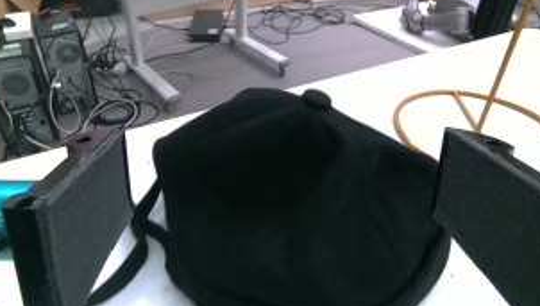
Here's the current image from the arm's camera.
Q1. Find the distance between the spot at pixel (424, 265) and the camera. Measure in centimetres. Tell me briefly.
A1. Roughly 22.4 cm from the viewpoint.

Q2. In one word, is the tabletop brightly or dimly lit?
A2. Brightly

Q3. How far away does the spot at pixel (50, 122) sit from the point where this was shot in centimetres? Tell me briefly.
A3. About 129.8 cm.

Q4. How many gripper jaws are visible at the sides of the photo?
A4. Two gripper jaws are visible.

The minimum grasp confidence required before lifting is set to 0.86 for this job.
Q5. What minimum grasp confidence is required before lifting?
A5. A confidence of 0.86

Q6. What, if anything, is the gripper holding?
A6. The gripper does not appear to be holding anything, as its jaws are open.

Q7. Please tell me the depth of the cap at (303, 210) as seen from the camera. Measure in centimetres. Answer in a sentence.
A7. It's about 20.2 cm away.

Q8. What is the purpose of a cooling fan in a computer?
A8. A cooling fan moves air to carry heat away from the internal components.

